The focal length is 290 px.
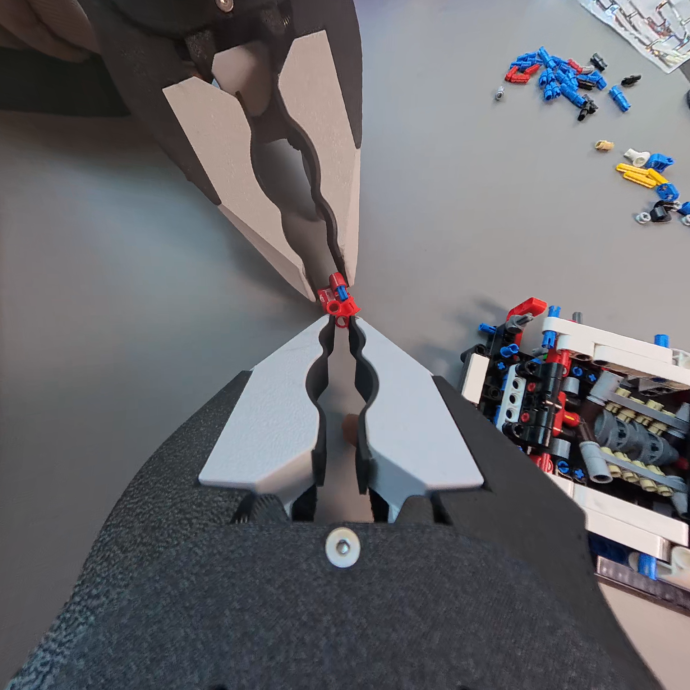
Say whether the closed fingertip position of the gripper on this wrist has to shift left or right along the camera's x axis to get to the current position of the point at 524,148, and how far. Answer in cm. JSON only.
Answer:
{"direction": "right", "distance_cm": 13.9}

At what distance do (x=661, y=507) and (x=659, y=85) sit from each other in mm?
360

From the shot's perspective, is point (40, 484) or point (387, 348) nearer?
point (387, 348)

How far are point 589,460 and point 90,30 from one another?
1.071ft

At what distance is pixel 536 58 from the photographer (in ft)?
0.81

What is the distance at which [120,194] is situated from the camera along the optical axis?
18.0cm

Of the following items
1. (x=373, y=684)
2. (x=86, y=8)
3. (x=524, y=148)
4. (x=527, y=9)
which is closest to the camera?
(x=373, y=684)

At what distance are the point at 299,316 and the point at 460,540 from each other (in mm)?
138

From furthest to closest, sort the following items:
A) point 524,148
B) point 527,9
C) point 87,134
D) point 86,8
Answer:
point 527,9, point 524,148, point 87,134, point 86,8

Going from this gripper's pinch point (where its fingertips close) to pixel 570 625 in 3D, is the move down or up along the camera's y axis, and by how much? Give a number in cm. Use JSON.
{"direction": "down", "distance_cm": 5.4}

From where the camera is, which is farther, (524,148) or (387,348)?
(524,148)

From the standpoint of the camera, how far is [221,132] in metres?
0.12

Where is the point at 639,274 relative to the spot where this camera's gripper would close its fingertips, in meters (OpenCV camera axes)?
(0.204, -0.034, 0.048)

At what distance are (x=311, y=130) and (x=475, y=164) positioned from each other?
0.494 ft

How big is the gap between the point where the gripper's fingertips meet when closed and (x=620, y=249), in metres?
0.21

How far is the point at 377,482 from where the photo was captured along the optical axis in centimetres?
7.3

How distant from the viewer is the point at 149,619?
0.137ft

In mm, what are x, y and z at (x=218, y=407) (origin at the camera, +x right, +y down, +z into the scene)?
(-36, 18, 82)

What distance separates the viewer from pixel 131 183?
18.3 centimetres

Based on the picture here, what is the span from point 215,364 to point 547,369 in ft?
0.56

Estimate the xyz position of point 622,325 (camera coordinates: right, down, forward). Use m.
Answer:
(0.181, -0.013, 0.189)

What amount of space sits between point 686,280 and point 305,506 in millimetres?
294

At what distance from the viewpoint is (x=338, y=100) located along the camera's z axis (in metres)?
0.12

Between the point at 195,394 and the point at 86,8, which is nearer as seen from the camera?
the point at 86,8

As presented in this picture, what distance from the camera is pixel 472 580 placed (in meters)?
0.05

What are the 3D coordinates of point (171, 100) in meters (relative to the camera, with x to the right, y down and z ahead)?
(-0.064, -0.091, 0.108)

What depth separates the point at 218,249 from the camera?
0.18m
